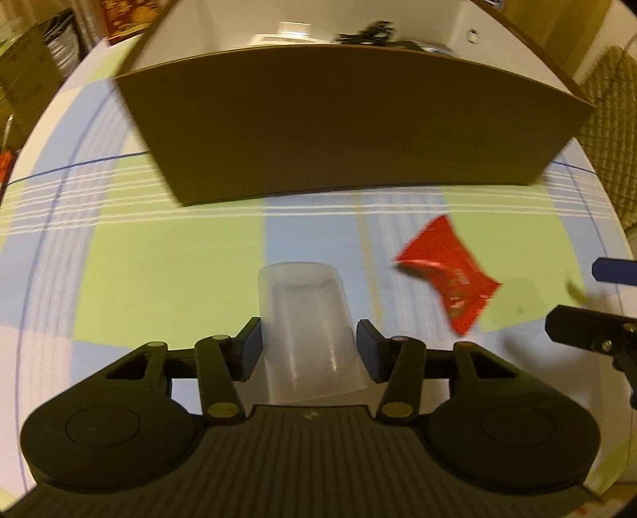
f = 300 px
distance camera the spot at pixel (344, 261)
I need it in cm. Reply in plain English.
That's 20 cm.
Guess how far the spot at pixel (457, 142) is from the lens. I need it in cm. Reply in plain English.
I'd say 18 cm.
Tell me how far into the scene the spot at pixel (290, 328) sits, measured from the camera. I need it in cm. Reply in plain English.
About 14 cm.
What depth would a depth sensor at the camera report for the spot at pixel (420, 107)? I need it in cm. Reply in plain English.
The camera is 15 cm from the spot at pixel (420, 107).
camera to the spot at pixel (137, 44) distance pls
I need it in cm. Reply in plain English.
12 cm or so.
